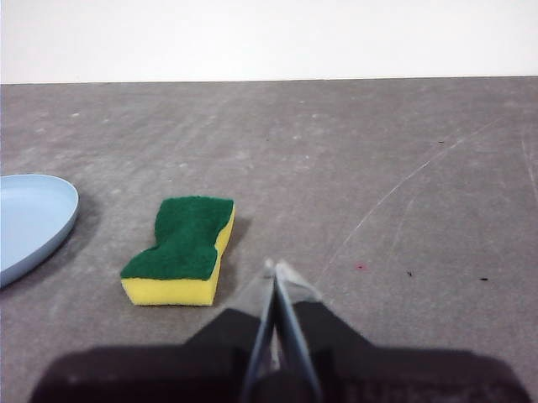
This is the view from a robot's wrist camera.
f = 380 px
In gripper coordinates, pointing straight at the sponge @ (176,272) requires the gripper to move down.
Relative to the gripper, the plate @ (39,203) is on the left.
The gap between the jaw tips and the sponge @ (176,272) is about 15 centimeters.
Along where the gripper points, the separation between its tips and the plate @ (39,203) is 26 centimeters.
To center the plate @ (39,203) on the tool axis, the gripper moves 25 centimeters to the left and 8 centimeters down.
